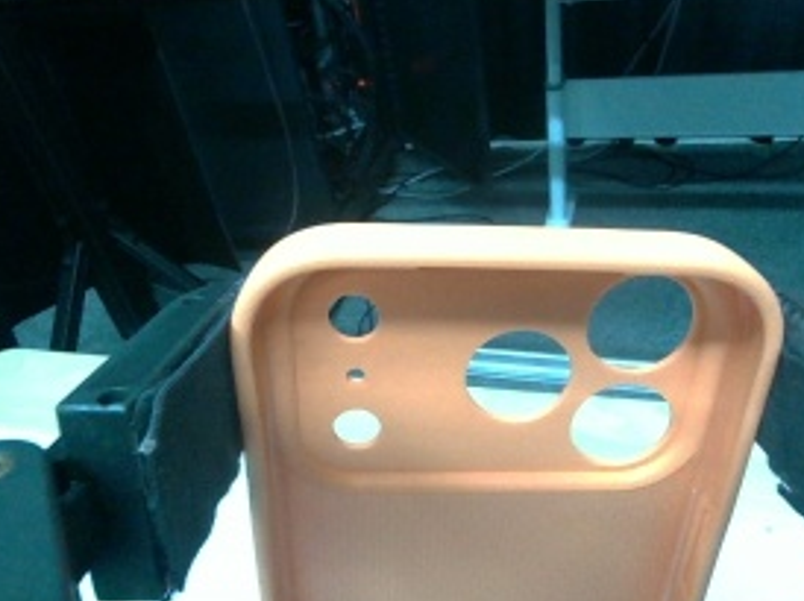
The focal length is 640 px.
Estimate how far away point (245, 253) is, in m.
1.649
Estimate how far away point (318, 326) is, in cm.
9.0
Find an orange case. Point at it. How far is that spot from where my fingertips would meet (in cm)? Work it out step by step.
Where the fingertips would meet: at (483, 320), depth: about 11.2 cm
Orange case: at (444, 529), depth: about 10.2 cm
Forward = object depth - fingertip depth = 10.2 - 11.2 = -1.0 cm
Right of the fingertips: about -0.7 cm
Down from the fingertips: about 3.3 cm
Straight-line distance = sqrt(forward^2 + right^2 + down^2) = sqrt((-1.0)^2 + (-0.7)^2 + 3.3^2) = 3.5 cm
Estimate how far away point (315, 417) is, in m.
0.094
